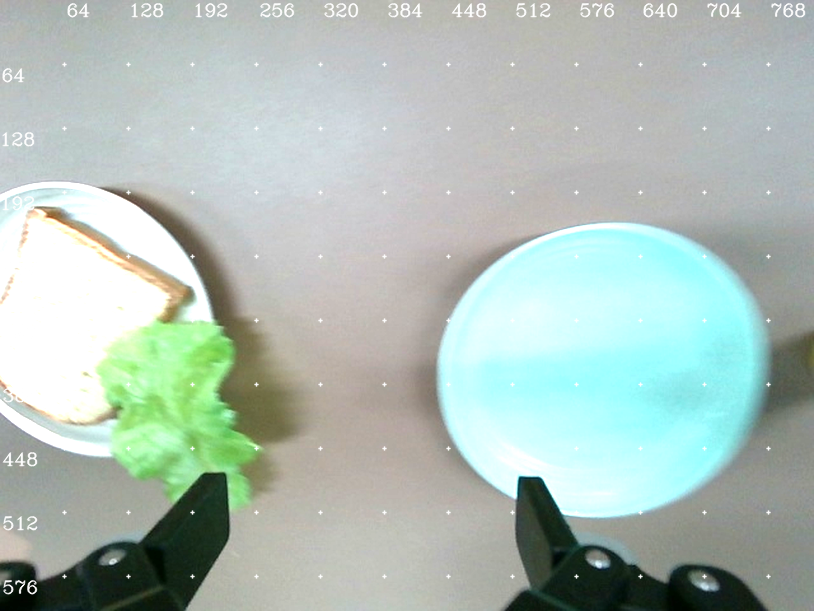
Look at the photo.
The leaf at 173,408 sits 23.2 cm from the gripper's fingertips.
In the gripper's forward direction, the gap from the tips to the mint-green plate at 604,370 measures 16.8 cm.
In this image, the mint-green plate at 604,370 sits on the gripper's right.
